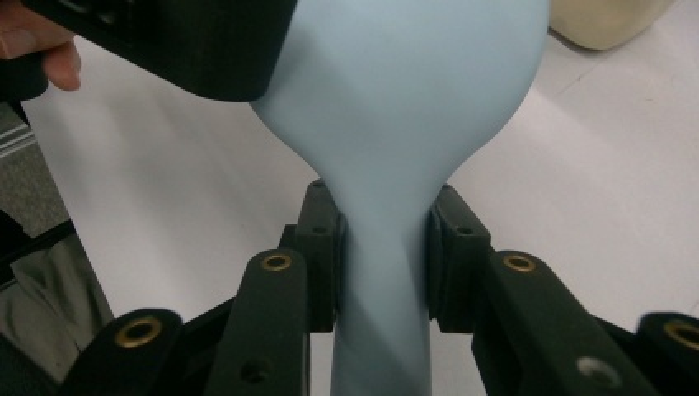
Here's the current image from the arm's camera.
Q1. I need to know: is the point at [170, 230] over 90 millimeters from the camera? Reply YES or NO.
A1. YES

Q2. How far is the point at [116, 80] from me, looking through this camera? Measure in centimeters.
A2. 23.0 centimeters

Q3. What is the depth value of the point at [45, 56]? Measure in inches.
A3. 6.3 inches

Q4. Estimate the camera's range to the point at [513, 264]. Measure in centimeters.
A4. 7.3 centimeters

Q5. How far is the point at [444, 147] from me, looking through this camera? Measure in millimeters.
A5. 81 millimeters

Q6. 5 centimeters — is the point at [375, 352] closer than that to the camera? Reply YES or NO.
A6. NO

